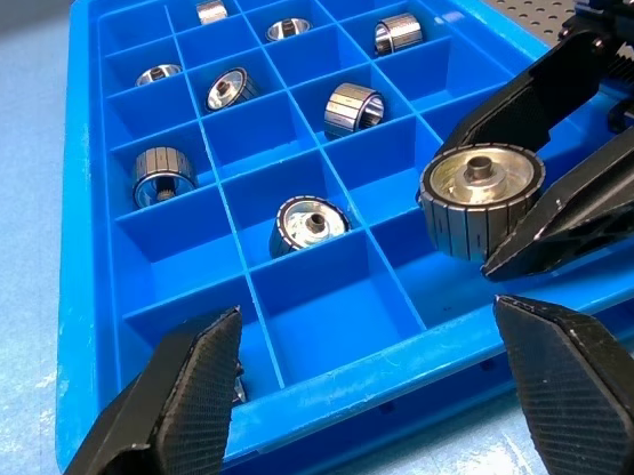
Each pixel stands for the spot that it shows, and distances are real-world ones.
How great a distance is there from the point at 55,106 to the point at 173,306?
0.285 metres

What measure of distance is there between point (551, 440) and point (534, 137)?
0.138m

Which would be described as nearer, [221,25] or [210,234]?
[210,234]

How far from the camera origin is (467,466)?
0.162 metres

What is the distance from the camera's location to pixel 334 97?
0.846 feet

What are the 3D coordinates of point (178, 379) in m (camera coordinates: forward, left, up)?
(0.070, 0.022, -0.023)

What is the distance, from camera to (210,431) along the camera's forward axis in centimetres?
7.8

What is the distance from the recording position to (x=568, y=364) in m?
0.073

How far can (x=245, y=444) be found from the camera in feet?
0.420

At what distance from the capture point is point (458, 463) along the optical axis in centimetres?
16.3

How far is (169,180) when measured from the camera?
0.790ft

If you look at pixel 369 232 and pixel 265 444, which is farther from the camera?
pixel 369 232

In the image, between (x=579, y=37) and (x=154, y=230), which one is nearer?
(x=579, y=37)

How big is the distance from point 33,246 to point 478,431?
0.879ft

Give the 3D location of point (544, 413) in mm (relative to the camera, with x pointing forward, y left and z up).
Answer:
(81, -43, -33)

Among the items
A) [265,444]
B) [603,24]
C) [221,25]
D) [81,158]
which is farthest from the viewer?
[221,25]

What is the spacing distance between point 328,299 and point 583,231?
115 millimetres

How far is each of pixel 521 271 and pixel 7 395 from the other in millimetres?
235

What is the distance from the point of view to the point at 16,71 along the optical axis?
1.409ft

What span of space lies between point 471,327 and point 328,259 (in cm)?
7.4

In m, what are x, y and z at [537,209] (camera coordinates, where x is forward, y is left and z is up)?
(0.134, -0.067, 0.008)

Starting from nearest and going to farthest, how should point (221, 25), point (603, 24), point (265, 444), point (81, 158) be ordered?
1. point (265, 444)
2. point (603, 24)
3. point (81, 158)
4. point (221, 25)

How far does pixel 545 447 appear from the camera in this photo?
81 mm
